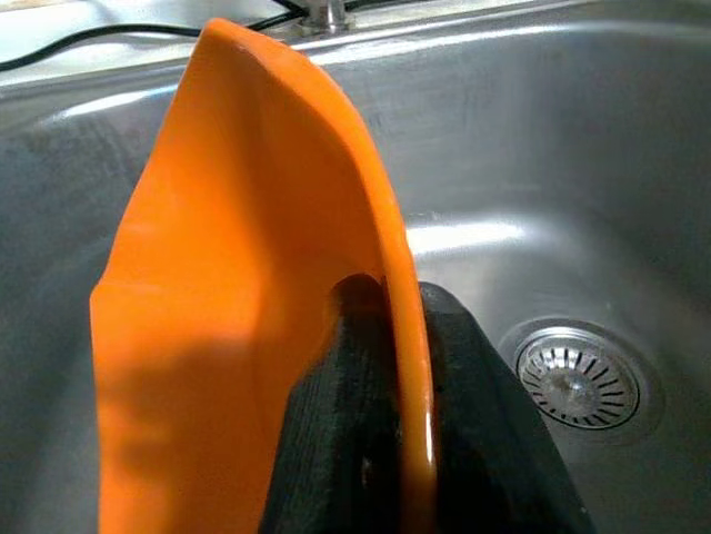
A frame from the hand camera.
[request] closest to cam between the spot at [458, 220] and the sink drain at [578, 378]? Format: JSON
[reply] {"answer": "sink drain at [578, 378]"}
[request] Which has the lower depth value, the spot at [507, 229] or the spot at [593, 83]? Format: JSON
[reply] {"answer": "spot at [593, 83]"}
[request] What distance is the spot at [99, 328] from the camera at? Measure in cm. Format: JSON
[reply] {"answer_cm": 18.9}
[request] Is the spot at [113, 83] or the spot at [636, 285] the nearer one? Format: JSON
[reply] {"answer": "spot at [113, 83]"}
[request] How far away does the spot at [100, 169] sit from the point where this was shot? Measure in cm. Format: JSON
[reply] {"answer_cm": 30.9}
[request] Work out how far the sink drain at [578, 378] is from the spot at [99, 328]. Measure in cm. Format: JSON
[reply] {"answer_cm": 31.8}
